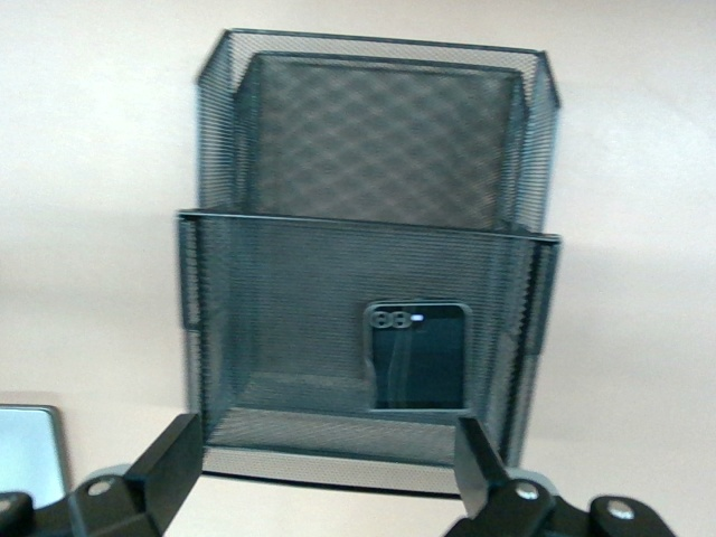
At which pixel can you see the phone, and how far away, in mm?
(416, 356), 306 mm

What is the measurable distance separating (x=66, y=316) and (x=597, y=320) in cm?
56.4

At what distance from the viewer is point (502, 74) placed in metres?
0.39

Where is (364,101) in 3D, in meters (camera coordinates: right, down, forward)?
(0.003, -0.157, 0.400)

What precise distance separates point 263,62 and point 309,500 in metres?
0.48

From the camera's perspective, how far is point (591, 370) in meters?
0.46

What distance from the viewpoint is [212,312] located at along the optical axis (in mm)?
344

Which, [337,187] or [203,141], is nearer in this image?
[203,141]

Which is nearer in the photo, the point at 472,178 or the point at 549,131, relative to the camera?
the point at 549,131

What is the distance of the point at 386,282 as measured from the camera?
0.43 metres

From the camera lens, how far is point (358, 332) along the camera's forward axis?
44.4cm

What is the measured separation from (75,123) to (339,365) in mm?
356

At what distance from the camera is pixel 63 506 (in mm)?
105

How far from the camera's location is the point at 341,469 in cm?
33.2

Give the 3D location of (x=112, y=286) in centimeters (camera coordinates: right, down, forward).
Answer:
(-26.4, 1.8, 45.7)

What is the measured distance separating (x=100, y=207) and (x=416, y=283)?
1.084ft

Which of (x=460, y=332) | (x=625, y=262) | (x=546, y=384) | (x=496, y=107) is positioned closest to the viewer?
(x=460, y=332)

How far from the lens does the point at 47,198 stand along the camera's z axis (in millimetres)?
438
